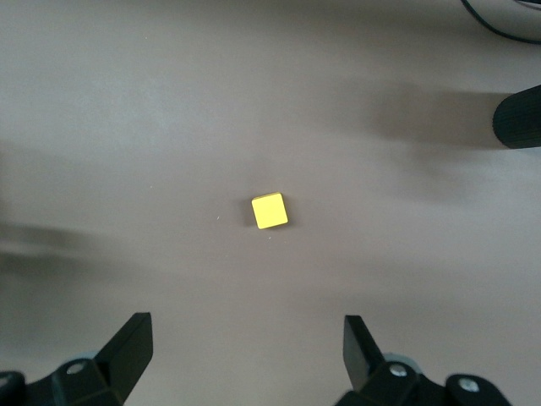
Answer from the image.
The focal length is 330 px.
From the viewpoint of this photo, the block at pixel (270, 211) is 535 mm away.
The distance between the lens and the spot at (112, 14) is 552 mm.
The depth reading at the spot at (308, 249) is 591 mm.
